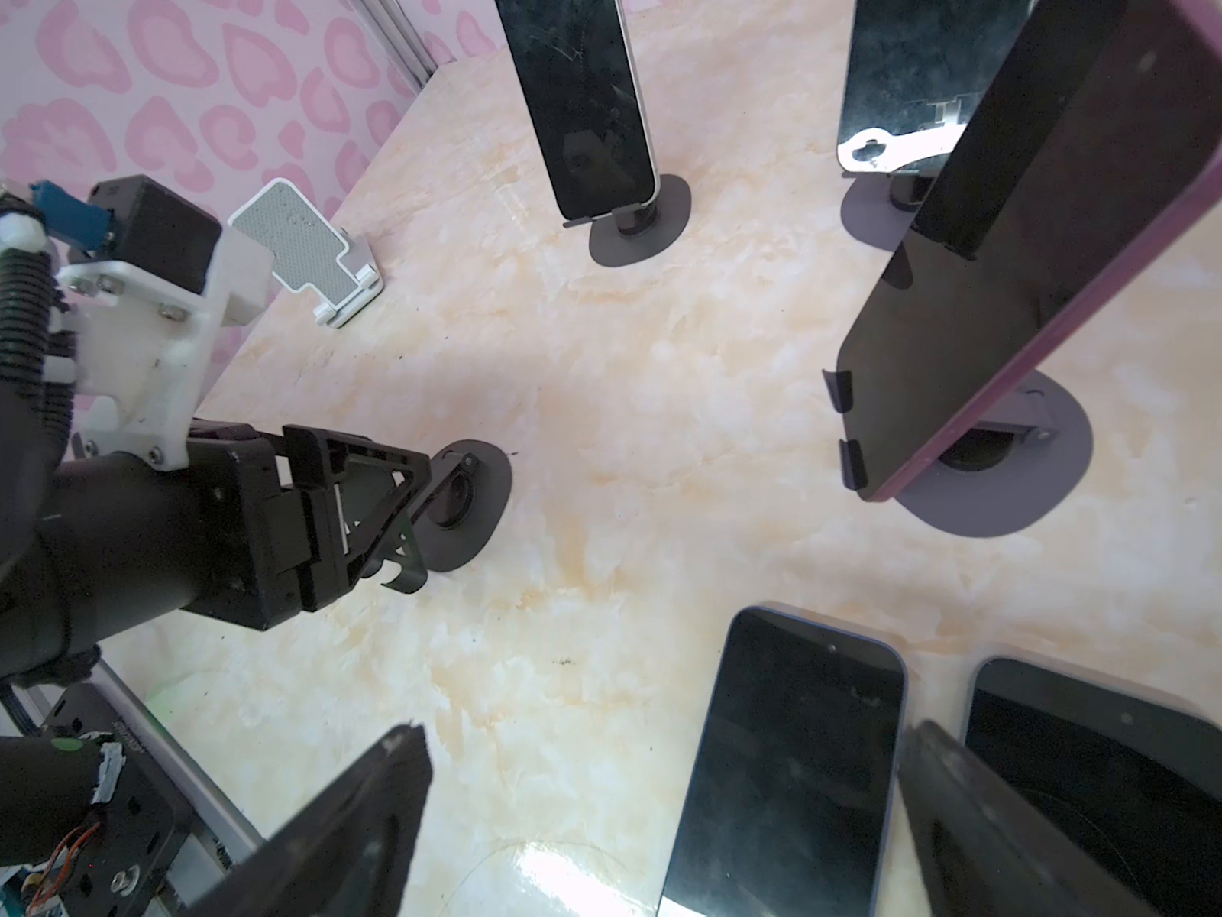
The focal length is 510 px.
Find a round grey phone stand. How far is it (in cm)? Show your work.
Position in the image: (1016, 463)
Opposite edges: (942, 531), (1080, 405)
Apparent span = sqrt((1080 - 942)^2 + (531 - 405)^2) = 187 px
Actual span: about 7.7 cm
Distance from the camera = focal length * actual span / apparent span = 510 * 7.7 / 187 = 21.0 cm
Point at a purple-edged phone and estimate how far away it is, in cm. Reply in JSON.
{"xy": [1123, 122], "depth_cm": 10.0}
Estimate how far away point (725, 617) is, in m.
0.237
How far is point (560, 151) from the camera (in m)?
0.318
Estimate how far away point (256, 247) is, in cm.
20.0
